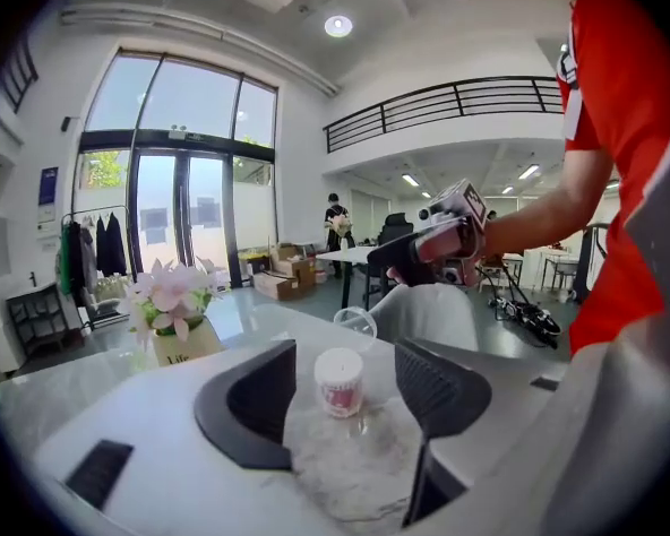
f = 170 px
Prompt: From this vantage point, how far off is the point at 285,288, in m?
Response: 2.395 m.

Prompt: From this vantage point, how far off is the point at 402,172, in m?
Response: 3.886 m.

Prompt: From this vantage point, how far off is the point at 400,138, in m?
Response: 2.391 m.

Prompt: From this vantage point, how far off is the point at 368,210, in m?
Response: 5.528 m.

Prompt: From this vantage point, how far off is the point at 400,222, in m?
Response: 2.009 m.

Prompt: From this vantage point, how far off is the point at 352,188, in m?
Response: 4.532 m.

